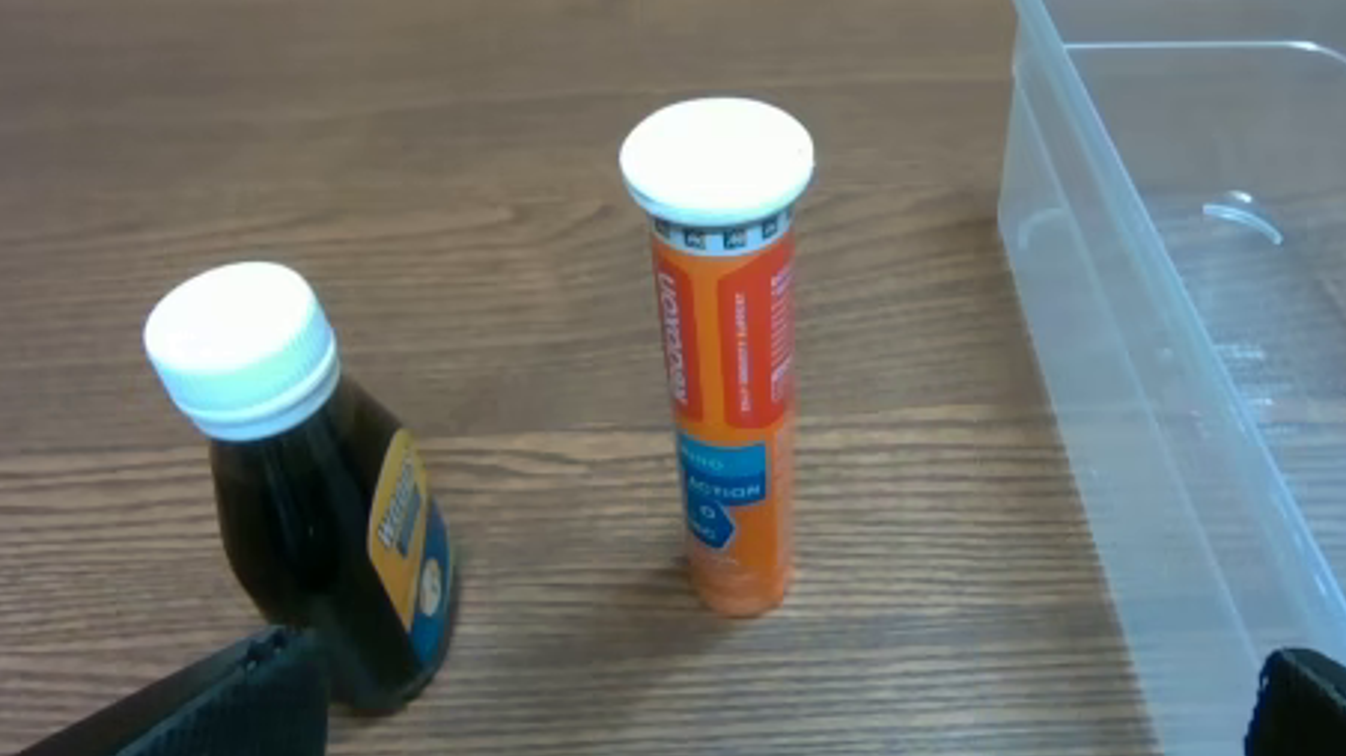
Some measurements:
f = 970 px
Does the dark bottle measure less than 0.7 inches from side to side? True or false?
False
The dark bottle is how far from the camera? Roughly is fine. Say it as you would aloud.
Eight inches
